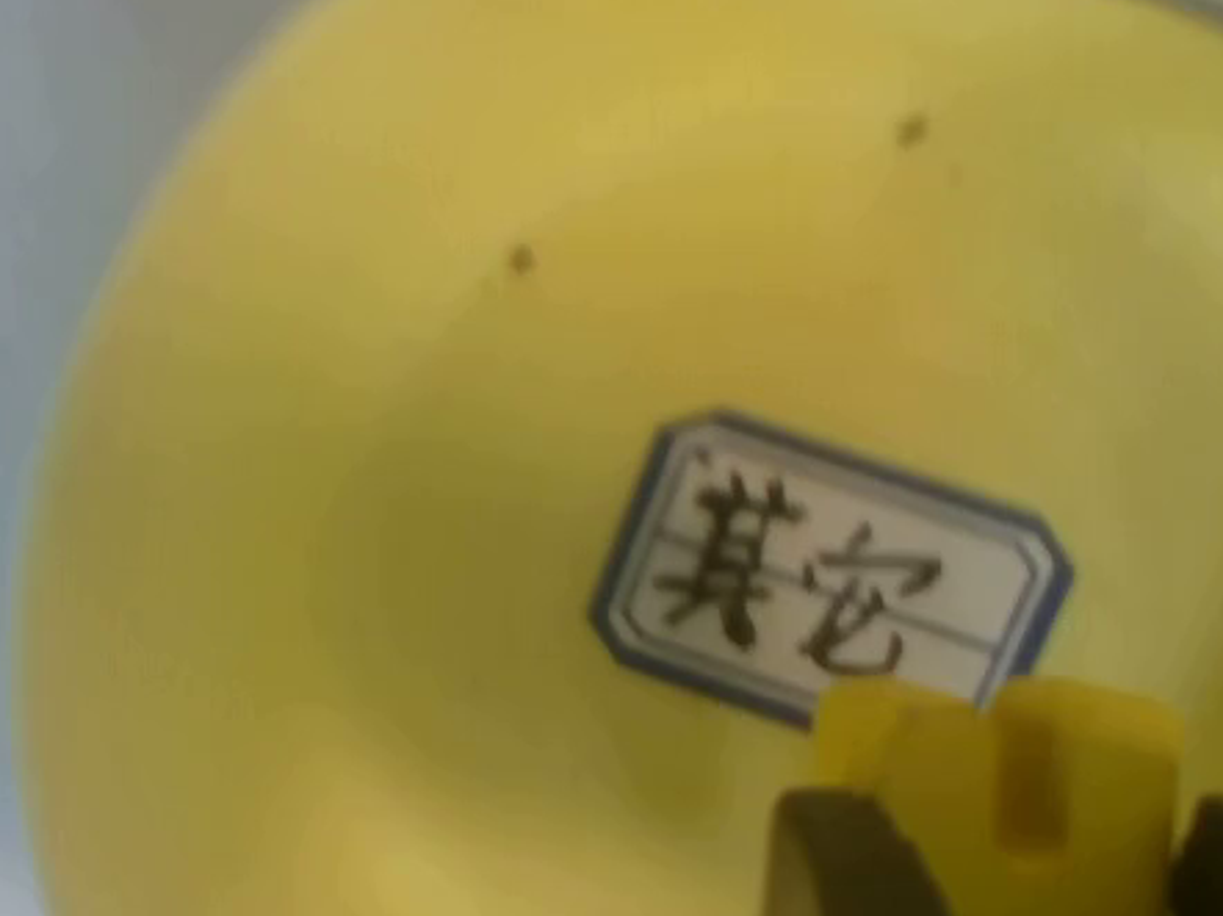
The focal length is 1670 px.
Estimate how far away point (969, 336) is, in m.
0.144
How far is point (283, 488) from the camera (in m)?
0.140
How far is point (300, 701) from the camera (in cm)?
14.6
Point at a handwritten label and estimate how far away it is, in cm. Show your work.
Position in the image: (825, 590)
Edges: (623, 521), (1033, 661)
Size in the image = sqrt((1033 - 623)^2 + (661 - 521)^2) = 433 px
True size ≈ 3.8 cm
Depth = focal length * true size / size in the image = 1670 * 3.8 / 433 = 14.7 cm
